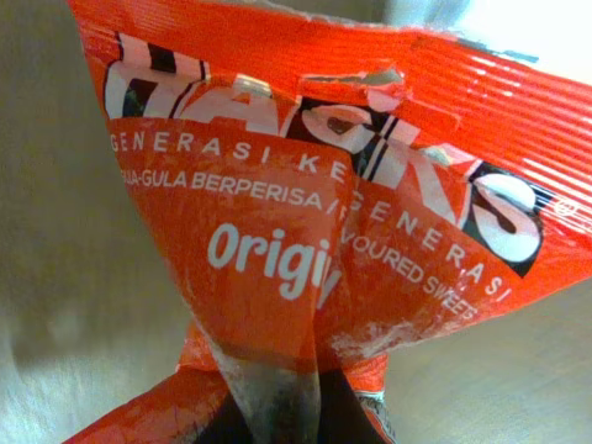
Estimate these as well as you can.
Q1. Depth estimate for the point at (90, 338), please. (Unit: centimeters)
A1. around 18.7cm

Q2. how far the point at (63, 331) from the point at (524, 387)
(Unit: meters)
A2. around 0.207m

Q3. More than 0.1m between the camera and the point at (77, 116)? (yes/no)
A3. yes

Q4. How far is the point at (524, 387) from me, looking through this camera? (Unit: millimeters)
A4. around 164mm

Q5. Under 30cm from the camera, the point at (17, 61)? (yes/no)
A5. yes

